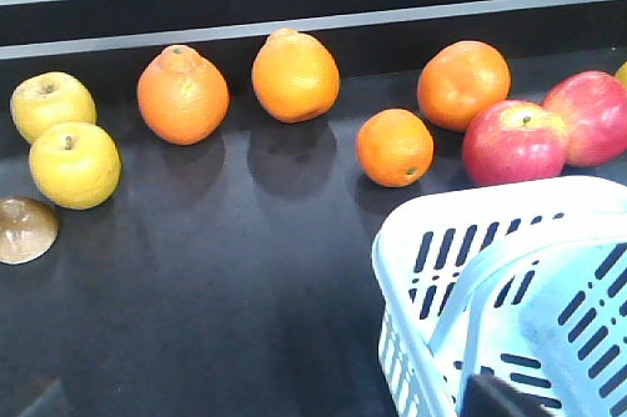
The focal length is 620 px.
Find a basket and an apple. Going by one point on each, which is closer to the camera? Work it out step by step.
Basket: at (540, 285), depth ≈ 51.0 cm
Apple: at (596, 106), depth ≈ 59.0 cm
Comparison: 51.0 < 59.0
Closer to the camera: basket
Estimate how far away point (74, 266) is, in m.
0.565
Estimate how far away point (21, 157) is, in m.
0.654
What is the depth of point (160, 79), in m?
0.615
